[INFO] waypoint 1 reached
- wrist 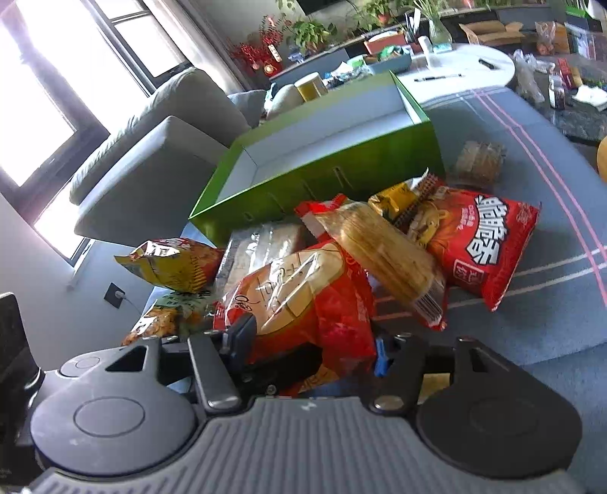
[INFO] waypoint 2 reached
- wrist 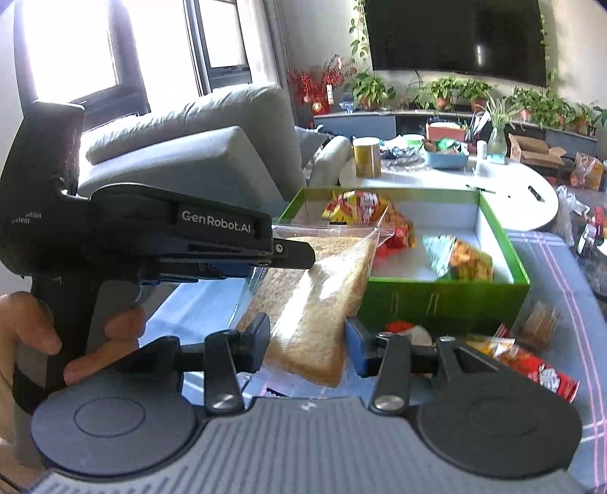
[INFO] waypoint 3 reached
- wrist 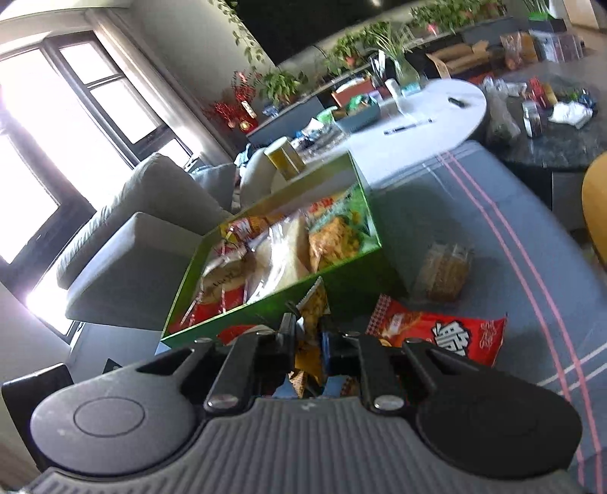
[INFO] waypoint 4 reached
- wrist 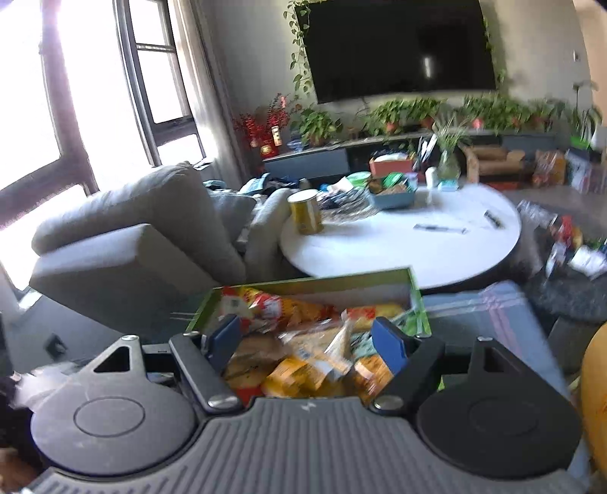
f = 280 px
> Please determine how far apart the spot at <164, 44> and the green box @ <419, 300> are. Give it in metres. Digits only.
2.278
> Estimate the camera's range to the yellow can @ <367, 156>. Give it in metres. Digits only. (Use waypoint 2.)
0.753
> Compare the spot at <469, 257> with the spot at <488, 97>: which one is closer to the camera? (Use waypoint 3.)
spot at <469, 257>
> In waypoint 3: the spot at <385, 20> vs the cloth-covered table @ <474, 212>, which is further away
spot at <385, 20>
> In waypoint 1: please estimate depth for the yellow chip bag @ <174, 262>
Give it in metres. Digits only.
0.219
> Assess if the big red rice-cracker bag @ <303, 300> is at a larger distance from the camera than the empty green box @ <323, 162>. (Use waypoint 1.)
no
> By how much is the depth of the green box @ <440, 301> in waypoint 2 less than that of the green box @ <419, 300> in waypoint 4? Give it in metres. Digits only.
0.050
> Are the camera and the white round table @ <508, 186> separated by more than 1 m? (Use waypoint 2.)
no
